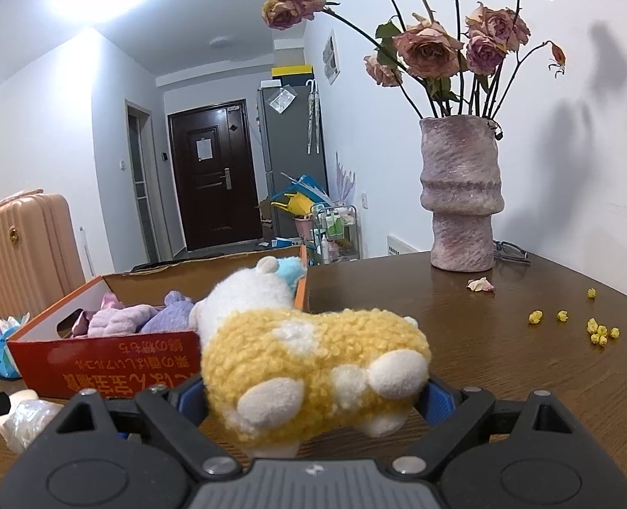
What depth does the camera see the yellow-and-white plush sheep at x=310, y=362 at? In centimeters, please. 10.5cm
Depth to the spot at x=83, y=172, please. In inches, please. 86.5in
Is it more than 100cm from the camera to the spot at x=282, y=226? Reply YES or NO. YES
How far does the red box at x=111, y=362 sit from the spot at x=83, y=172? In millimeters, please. 2799mm
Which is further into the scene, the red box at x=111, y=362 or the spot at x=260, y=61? the spot at x=260, y=61
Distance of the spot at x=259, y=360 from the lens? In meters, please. 0.100m
